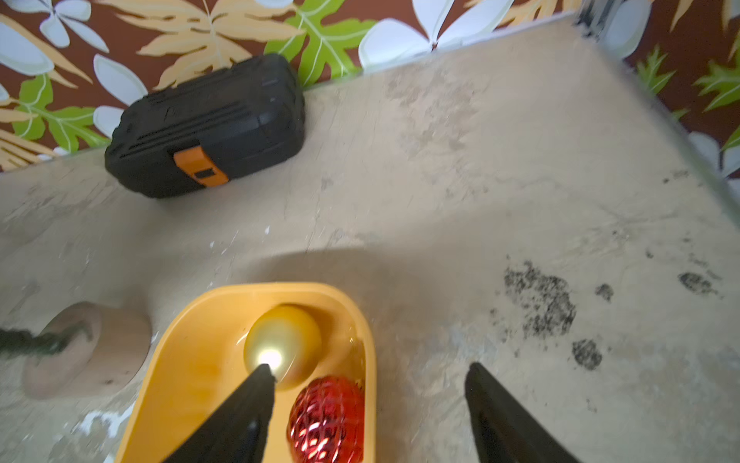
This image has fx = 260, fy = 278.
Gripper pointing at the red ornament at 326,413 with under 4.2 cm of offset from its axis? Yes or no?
No
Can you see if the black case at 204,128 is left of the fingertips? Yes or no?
Yes
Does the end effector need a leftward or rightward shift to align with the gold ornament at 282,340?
Left
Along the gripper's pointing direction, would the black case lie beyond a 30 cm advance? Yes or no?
No
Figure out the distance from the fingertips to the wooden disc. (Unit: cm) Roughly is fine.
28 cm
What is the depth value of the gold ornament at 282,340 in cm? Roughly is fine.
18 cm
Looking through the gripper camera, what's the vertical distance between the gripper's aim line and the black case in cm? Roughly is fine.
Up by 5 cm
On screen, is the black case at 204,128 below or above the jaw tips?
Above
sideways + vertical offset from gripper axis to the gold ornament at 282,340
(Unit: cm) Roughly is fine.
Left by 6 cm, then down by 6 cm
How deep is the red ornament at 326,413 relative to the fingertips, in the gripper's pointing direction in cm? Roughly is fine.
3 cm
